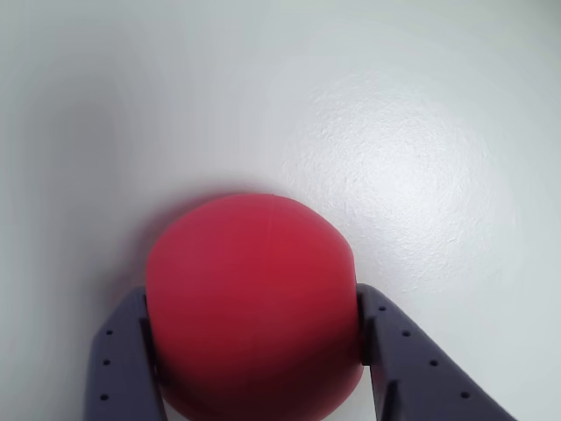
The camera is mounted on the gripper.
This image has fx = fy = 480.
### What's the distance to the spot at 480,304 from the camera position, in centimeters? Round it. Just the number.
14

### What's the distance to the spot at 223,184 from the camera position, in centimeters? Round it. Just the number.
14

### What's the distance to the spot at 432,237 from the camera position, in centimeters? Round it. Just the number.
14

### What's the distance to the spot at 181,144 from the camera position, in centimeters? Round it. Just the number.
14

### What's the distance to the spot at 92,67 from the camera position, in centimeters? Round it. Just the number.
13

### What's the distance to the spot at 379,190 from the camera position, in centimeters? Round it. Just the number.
14

